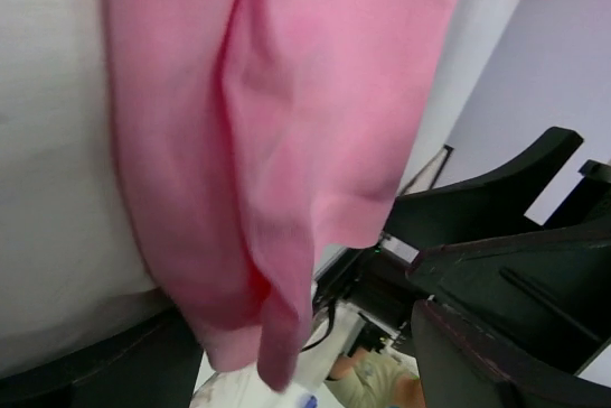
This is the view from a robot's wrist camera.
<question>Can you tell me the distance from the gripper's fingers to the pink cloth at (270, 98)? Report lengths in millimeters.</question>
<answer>76</answer>
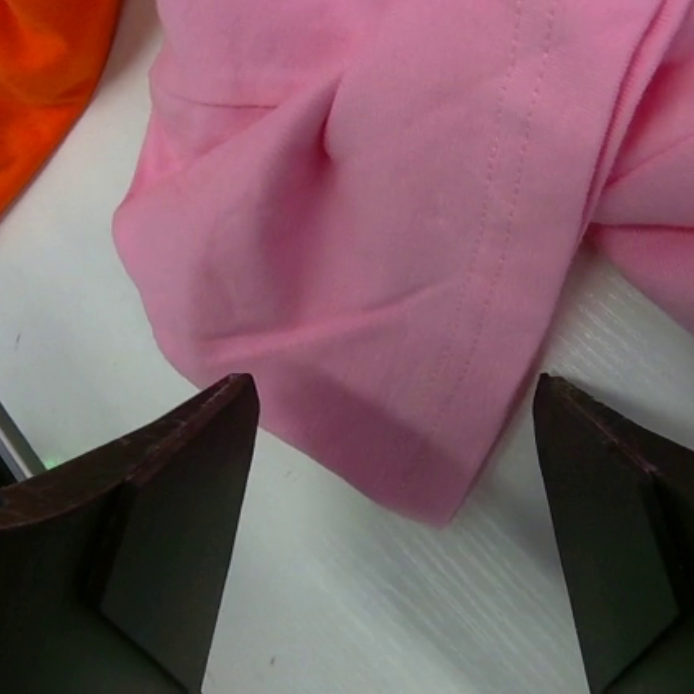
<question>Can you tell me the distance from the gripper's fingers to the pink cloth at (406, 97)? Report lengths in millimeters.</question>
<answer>64</answer>
